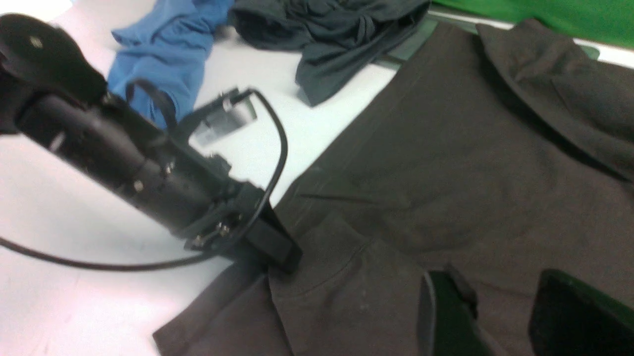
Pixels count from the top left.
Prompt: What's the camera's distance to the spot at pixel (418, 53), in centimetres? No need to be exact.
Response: 55 centimetres

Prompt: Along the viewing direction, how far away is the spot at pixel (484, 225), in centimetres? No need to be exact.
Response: 39 centimetres

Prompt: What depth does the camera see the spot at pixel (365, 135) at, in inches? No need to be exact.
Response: 19 inches

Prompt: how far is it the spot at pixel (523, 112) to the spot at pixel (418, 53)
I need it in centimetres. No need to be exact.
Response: 15 centimetres

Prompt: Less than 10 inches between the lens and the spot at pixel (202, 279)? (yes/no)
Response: No

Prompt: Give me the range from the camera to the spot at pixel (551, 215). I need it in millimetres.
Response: 385 millimetres

